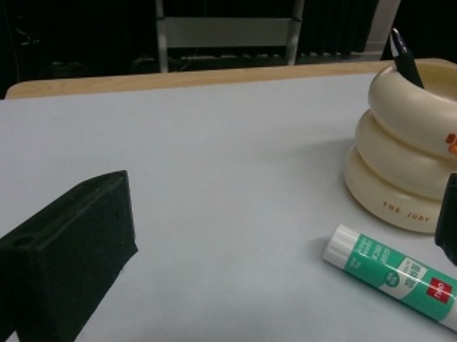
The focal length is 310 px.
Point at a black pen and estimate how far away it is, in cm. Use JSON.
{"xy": [401, 53], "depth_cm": 20.0}
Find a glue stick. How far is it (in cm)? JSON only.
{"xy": [439, 296], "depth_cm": 16.6}
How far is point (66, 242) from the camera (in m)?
0.06
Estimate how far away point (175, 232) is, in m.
0.21
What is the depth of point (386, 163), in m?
0.21
